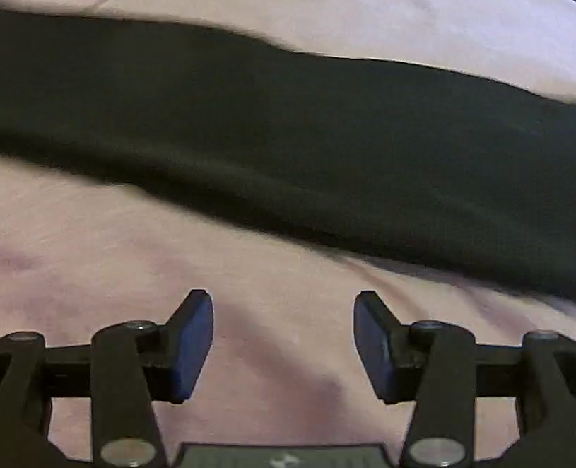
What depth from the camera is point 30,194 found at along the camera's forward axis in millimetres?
231

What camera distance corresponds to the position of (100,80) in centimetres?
29.4

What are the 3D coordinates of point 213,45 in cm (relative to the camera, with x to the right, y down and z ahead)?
(-4.9, -12.3, 33.2)

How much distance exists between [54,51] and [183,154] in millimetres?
132

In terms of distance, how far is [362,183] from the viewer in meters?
0.27

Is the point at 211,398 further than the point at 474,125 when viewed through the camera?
No

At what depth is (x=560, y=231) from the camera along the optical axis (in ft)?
0.92

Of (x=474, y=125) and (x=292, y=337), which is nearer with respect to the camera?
(x=292, y=337)

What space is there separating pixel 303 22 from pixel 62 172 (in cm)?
28.6

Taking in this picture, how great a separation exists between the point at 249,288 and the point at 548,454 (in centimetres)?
16.9

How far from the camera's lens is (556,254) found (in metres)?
0.26

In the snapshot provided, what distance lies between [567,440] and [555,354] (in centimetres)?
2.9

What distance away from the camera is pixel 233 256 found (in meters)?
0.23

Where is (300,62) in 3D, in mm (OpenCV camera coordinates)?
(8, -112, 334)

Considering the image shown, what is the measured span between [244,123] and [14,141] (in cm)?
12.6

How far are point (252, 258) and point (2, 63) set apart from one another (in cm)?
20.7

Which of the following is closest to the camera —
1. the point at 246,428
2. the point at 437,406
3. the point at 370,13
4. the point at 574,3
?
the point at 437,406

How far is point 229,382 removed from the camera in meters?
0.19

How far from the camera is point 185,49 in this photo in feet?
1.07

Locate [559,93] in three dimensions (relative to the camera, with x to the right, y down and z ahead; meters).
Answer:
(0.279, -0.138, 0.478)

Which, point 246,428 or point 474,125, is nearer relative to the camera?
point 246,428

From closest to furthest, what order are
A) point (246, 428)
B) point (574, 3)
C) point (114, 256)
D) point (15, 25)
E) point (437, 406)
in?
point (437, 406)
point (246, 428)
point (114, 256)
point (15, 25)
point (574, 3)

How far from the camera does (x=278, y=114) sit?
29.9 centimetres
